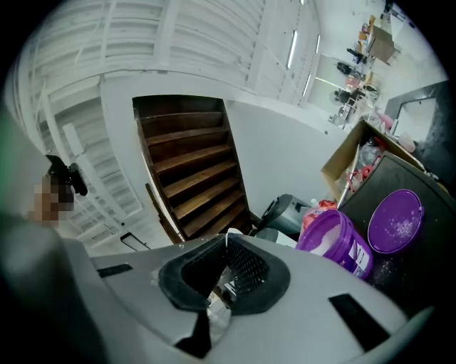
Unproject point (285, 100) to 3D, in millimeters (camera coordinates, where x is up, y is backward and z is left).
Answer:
(2668, -2779, -1919)

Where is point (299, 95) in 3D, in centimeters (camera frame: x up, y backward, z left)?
(325.2, -297.5, -276.4)

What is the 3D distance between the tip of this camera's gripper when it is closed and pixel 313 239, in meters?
0.34

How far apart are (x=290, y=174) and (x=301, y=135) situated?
51.8 cm

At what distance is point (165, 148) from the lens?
1.03 m

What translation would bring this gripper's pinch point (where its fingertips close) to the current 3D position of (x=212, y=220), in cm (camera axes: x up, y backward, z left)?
(-51.4, -138.2, 19.8)

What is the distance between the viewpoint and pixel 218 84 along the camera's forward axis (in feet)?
3.65

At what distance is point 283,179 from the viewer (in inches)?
55.44

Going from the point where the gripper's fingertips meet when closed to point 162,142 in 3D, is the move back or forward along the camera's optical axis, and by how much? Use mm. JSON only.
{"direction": "forward", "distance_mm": 846}

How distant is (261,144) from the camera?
4.696ft

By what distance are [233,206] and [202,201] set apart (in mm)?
707

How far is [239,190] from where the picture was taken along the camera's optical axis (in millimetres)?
1938

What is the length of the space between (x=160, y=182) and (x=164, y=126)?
61.0cm

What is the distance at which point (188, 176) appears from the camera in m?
1.29

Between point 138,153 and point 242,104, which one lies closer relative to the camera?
point 138,153

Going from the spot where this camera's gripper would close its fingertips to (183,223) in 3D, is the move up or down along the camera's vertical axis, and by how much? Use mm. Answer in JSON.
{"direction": "down", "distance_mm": 472}

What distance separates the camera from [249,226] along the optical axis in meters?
2.10

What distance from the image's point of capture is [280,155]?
51.92 inches

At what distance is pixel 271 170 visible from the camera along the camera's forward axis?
1471 millimetres

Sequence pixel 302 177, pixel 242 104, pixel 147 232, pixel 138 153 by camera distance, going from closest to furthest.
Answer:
pixel 138 153, pixel 302 177, pixel 242 104, pixel 147 232

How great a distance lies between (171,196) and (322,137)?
5.846 ft

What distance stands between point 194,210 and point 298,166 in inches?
55.71

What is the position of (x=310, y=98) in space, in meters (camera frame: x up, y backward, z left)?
(3.079, -2.731, -3.052)

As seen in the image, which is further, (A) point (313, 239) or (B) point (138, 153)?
(B) point (138, 153)

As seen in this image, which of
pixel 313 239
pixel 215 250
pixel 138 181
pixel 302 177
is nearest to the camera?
pixel 215 250

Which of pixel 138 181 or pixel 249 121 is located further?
pixel 249 121

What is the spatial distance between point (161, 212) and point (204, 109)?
162.7 centimetres
